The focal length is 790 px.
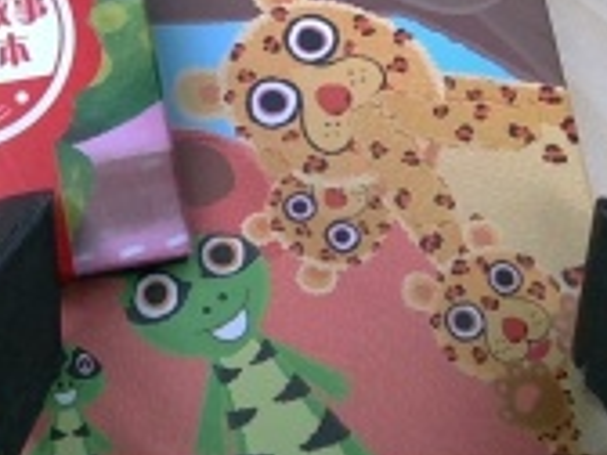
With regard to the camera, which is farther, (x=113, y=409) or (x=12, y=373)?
(x=113, y=409)

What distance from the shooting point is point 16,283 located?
2.97 inches

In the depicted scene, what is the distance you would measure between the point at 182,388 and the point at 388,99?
0.176ft

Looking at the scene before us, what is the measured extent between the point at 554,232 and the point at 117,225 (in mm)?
63

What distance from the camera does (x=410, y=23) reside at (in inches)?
5.04

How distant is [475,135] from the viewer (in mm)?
122

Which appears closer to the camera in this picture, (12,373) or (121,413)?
(12,373)

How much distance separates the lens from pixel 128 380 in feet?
0.338

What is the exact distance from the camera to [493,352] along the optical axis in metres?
0.110

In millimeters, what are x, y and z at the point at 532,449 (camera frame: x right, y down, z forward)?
(30, 29, 106)

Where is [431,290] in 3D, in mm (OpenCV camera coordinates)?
(18, 9, 112)

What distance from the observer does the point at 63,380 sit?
102 mm

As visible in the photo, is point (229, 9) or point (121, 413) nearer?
point (121, 413)

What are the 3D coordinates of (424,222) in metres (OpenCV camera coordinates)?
(0.017, -0.001, 0.116)

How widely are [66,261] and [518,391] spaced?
62mm

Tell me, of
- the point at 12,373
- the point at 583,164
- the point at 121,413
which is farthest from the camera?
the point at 583,164

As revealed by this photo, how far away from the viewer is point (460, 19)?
0.424 feet

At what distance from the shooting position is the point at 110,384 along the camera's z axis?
102mm

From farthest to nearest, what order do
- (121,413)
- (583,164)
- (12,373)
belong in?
(583,164)
(121,413)
(12,373)

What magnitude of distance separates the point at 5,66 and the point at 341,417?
0.062 m

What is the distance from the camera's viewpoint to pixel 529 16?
0.430 feet

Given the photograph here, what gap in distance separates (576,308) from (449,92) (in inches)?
1.47
